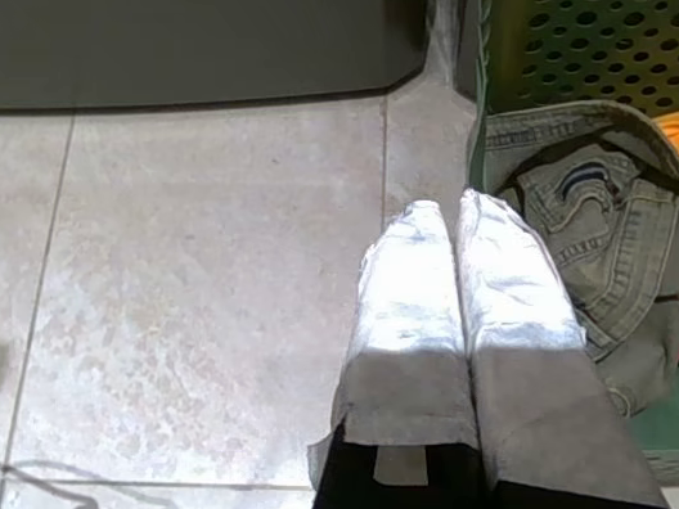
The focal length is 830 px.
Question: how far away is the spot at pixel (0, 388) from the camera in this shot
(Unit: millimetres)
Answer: I'd say 782 millimetres.

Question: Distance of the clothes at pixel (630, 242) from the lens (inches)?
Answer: Somewhere near 25.1 inches.

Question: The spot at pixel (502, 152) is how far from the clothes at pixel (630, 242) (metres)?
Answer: Estimated: 0.126 metres.

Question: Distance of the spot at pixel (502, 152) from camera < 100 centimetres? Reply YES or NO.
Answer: YES

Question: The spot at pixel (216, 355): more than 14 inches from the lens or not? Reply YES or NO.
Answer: YES

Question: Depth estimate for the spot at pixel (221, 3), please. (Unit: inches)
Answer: Looks like 29.1 inches.

